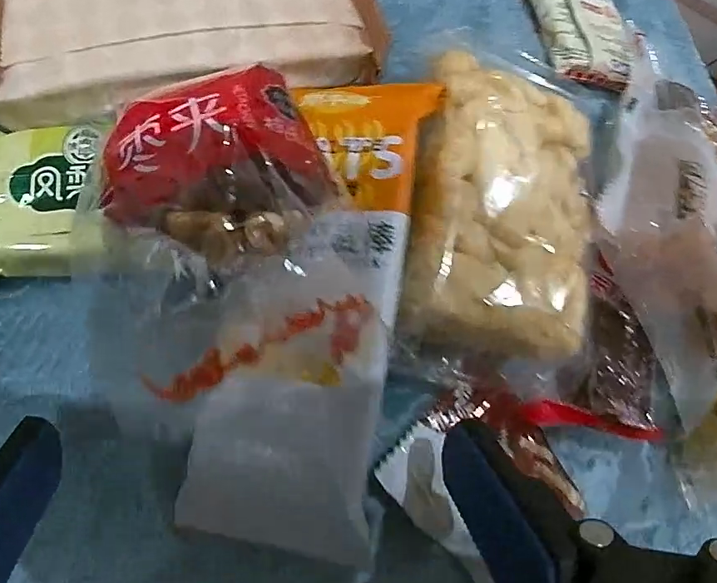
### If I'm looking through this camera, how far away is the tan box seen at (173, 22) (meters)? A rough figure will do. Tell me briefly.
That's 0.11 metres.

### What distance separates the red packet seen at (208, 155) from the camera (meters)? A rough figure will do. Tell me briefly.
Roughly 0.09 metres.

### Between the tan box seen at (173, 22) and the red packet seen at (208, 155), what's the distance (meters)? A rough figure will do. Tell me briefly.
0.06 metres or so.

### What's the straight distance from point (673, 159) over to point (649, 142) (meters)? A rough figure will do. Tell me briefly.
Approximately 0.01 metres.

